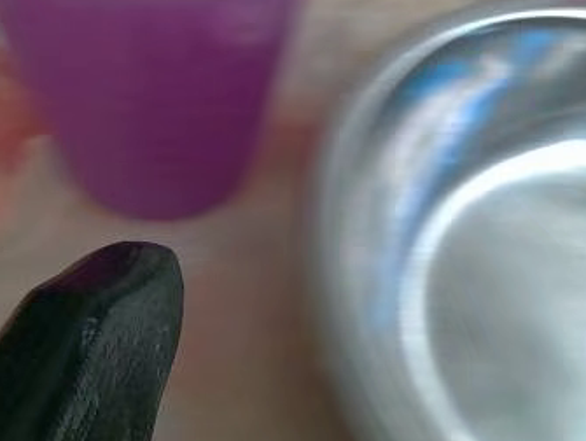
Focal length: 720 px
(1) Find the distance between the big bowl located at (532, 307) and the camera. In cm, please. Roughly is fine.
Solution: 19 centimetres
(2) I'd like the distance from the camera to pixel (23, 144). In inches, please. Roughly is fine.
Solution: 8 inches
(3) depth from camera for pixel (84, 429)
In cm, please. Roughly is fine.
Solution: 7 centimetres
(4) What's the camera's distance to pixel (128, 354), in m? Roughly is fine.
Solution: 0.08 metres
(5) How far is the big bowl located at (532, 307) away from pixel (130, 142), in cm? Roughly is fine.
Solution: 11 centimetres
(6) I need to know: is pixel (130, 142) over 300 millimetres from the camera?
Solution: no
